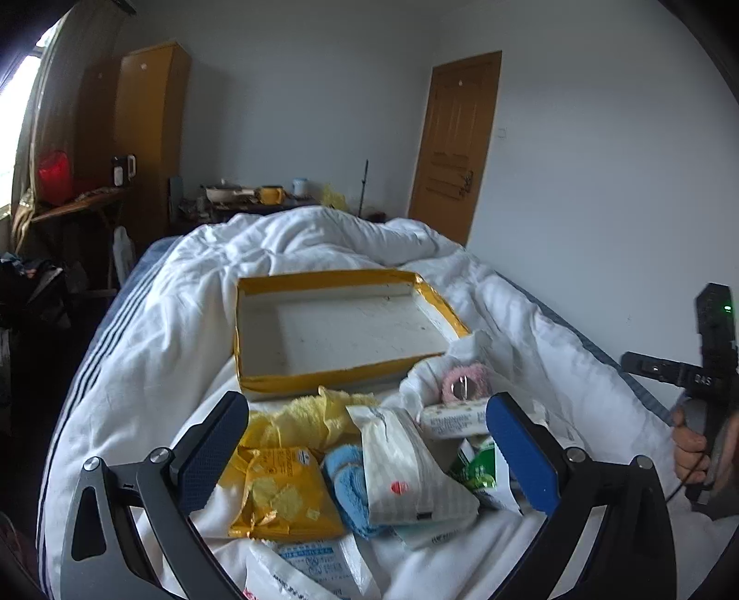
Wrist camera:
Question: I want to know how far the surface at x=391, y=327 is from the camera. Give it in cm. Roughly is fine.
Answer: Maybe 43 cm.

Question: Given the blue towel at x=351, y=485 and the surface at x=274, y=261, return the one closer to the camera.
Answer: The closer one is the blue towel at x=351, y=485.

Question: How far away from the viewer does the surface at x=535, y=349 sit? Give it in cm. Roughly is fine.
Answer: It's about 64 cm away.

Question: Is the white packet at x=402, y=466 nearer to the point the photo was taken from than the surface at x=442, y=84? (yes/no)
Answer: yes

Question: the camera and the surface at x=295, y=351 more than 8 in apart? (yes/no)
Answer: yes

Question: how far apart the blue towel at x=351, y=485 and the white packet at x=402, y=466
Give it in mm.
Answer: Best guess: 34 mm.

